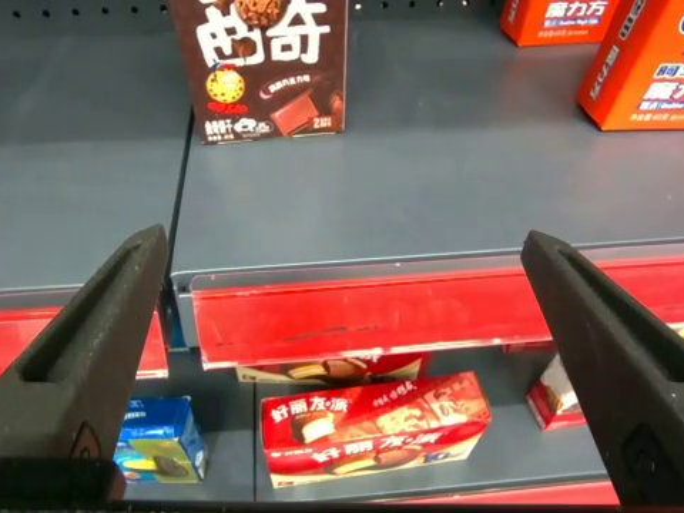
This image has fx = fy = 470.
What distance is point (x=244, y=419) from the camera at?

~23.6 inches

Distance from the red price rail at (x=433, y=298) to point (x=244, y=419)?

~18.1 inches

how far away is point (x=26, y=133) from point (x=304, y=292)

~8.8 inches

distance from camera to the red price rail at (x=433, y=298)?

~8.6 inches

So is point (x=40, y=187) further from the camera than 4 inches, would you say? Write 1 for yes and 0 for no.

1

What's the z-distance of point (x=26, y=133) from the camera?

~11.3 inches

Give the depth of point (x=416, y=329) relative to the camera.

~8.8 inches

